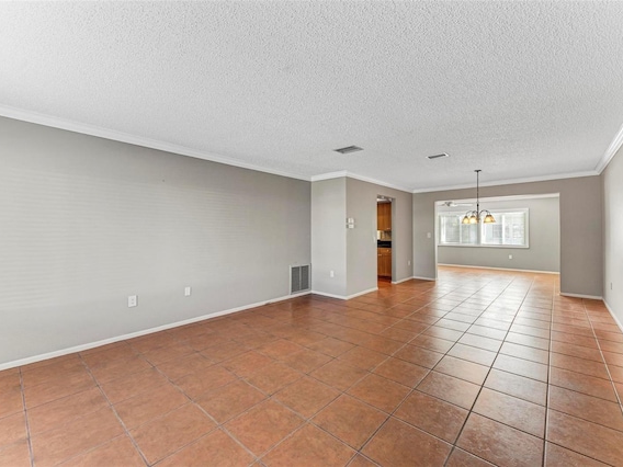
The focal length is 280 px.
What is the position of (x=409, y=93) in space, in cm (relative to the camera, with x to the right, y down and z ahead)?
(83, -118, 234)

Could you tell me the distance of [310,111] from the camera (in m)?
2.76

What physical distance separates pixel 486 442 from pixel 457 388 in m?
0.61

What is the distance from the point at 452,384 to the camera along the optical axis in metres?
2.36

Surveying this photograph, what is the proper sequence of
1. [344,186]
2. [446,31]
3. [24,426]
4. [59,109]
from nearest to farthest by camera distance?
[446,31]
[24,426]
[59,109]
[344,186]

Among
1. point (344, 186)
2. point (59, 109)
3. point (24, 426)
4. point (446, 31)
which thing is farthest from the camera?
point (344, 186)

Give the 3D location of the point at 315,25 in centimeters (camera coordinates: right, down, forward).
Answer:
(3, -118, 160)

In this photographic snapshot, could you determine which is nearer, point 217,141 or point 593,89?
point 593,89

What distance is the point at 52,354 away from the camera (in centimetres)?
305

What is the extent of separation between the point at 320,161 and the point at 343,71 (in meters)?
2.63

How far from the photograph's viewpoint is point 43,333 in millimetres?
3000

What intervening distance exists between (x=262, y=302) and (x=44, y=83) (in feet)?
12.6

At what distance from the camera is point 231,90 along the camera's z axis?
7.85ft

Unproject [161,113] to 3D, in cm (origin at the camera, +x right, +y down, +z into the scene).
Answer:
(-150, -121, 289)

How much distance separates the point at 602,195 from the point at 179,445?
7091 mm

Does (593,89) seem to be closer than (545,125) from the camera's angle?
Yes

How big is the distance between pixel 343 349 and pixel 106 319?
2779 mm

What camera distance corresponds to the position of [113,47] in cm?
187

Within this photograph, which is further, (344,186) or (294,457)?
(344,186)

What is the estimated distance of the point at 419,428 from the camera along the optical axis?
184cm

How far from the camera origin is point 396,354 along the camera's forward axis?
2.95m

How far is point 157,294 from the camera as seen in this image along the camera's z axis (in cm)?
380

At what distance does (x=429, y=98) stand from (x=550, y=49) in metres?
0.84
